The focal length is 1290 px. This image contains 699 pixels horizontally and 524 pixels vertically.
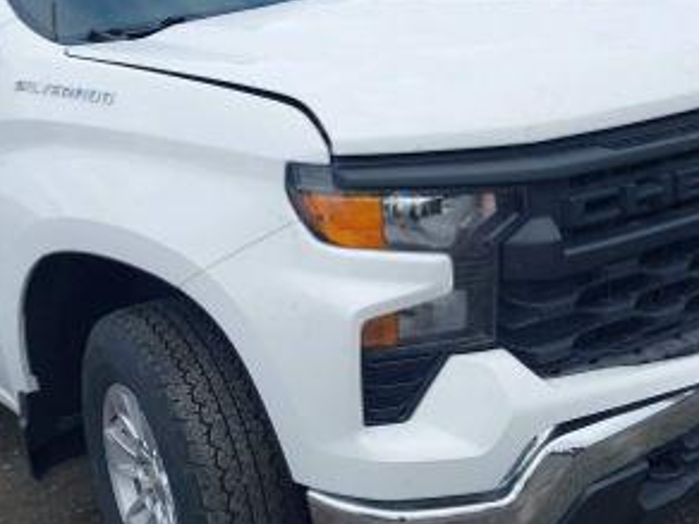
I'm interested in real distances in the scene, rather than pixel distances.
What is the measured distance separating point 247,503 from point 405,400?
1.56 ft

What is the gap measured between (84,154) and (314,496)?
994 mm

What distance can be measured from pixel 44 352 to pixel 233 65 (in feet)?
3.47

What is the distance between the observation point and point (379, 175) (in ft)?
8.19

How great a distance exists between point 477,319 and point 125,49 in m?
1.18

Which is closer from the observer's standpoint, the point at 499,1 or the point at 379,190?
the point at 379,190

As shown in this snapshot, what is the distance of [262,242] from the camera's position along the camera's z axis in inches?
103

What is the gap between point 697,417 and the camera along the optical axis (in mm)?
2812

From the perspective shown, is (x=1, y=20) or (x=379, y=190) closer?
(x=379, y=190)

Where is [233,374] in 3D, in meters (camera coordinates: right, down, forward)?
(-0.26, 0.25, 2.86)

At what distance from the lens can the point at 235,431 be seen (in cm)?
280

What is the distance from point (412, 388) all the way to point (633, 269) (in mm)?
520

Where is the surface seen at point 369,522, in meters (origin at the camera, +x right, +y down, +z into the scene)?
(0.04, 0.52, 2.61)

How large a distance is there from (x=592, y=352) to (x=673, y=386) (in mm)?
180

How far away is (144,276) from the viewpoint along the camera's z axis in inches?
124

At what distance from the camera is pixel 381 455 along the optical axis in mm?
2565

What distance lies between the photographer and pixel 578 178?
8.48 feet

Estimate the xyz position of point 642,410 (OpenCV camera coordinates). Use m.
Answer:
(0.58, 0.30, 2.70)

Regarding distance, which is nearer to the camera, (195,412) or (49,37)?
(195,412)

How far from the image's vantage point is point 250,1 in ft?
12.0

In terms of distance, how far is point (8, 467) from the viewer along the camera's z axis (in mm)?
4428
